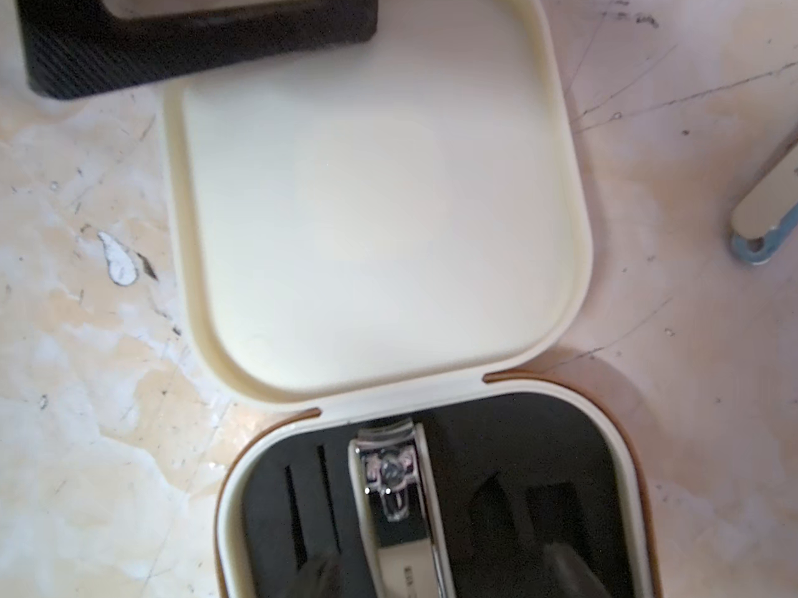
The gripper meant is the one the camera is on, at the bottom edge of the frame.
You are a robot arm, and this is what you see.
Prompt: Is my hand nearer to the cream-handled clipper @ [404, 511] or to the cream case @ [385, 207]?
Response: The cream-handled clipper

